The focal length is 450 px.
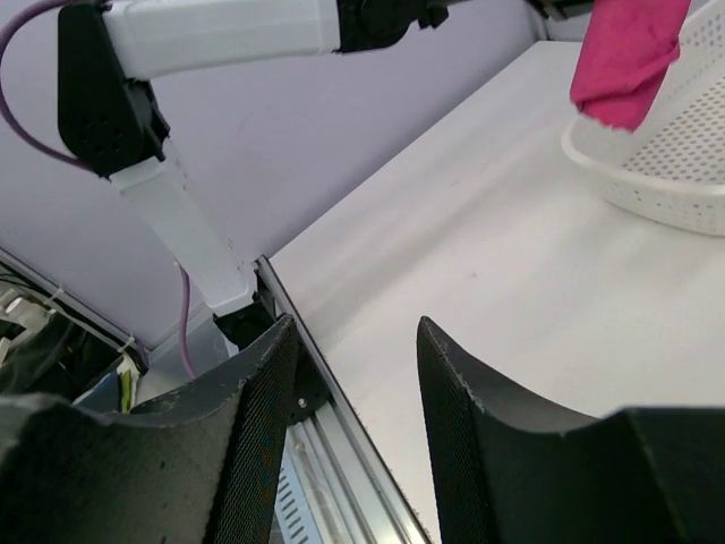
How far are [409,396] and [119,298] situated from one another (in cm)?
58.1

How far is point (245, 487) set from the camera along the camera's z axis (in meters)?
0.080

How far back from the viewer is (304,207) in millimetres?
869

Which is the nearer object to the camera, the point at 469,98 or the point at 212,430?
the point at 212,430

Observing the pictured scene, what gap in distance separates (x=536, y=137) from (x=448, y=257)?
0.251 meters

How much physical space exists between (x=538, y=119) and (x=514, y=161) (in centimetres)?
10.1

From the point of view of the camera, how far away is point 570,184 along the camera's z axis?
22.64 inches

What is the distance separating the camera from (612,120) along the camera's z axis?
0.964 feet

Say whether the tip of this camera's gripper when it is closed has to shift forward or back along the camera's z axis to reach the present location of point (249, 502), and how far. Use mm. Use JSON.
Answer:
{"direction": "back", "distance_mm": 66}

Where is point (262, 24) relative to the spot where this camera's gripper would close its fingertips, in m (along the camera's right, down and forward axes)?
(-0.079, -0.216, 0.203)

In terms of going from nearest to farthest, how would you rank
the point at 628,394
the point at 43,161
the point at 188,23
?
the point at 188,23, the point at 628,394, the point at 43,161

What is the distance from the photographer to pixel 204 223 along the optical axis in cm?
44.7

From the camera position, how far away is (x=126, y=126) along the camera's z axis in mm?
359

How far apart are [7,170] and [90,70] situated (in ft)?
1.458

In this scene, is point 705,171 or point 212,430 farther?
point 705,171

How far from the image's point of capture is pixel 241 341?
53.2cm

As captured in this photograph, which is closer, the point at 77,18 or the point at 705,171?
the point at 77,18

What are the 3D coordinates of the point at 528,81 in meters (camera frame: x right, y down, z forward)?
(0.297, -0.344, 0.797)

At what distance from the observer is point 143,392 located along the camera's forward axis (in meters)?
0.773

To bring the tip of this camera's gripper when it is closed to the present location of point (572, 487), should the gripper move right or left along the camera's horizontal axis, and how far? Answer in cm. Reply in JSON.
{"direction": "right", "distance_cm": 2.4}

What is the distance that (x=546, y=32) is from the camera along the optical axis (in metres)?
0.879

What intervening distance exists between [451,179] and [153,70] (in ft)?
1.568

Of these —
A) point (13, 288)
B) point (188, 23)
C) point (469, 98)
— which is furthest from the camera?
point (469, 98)

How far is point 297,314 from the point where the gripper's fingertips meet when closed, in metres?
0.561

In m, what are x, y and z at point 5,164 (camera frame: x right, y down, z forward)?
(-0.523, -0.155, 0.639)

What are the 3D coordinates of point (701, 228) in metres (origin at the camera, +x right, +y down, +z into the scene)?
(0.330, -0.042, 0.428)

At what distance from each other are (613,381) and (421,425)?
187 mm
